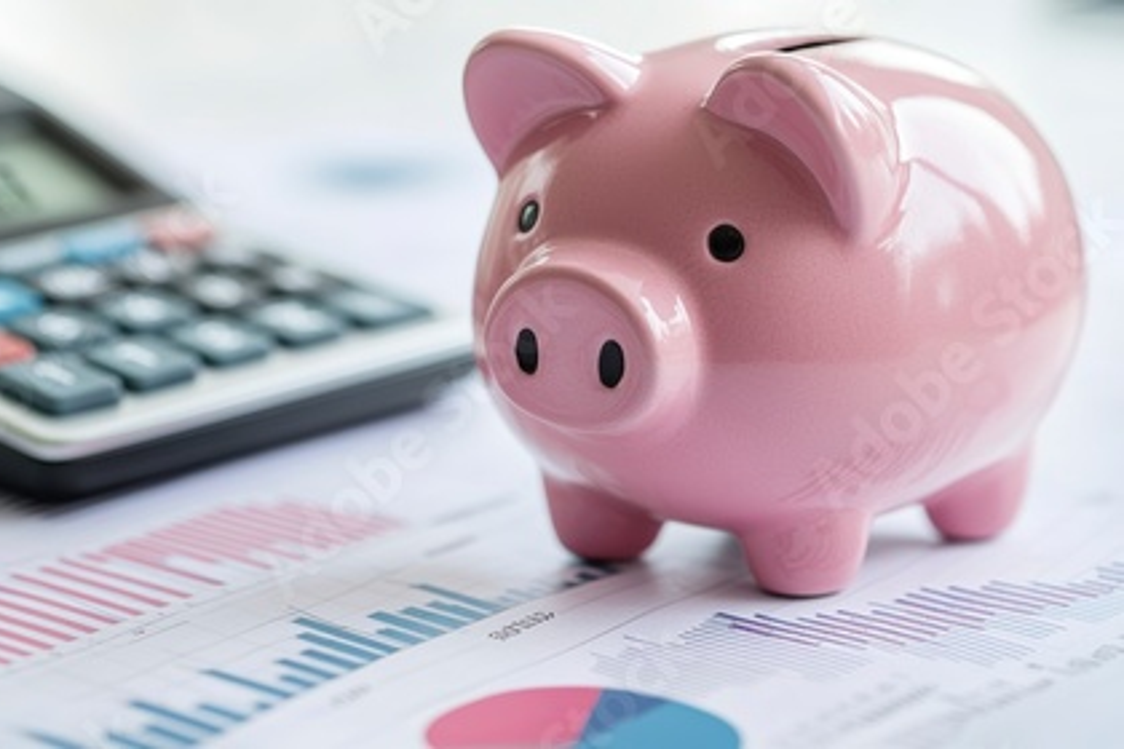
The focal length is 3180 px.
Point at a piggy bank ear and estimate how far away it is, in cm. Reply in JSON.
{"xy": [820, 132], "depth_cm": 61.3}
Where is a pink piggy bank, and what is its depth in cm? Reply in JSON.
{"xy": [766, 290], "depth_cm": 62.2}
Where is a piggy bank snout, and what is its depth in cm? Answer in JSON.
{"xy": [590, 346], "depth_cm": 62.5}
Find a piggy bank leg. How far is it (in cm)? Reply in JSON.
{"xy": [806, 552], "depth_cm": 65.7}
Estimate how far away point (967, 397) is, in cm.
64.2
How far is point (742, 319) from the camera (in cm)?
62.3
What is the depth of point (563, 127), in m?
0.656
